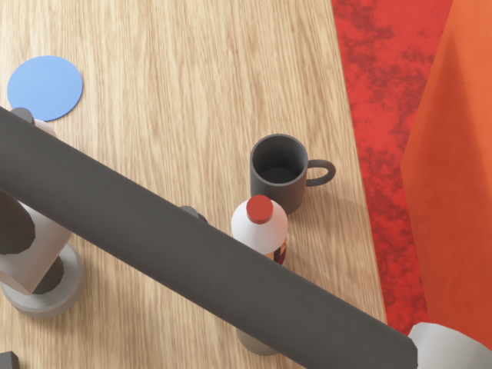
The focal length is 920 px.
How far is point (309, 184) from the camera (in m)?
1.171
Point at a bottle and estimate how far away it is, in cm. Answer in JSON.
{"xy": [261, 227], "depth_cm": 102.9}
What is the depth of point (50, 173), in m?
0.701
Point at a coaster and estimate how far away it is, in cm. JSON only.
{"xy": [45, 87], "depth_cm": 126.0}
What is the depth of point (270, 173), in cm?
120.2
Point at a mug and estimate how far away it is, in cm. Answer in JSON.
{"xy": [284, 167], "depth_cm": 120.2}
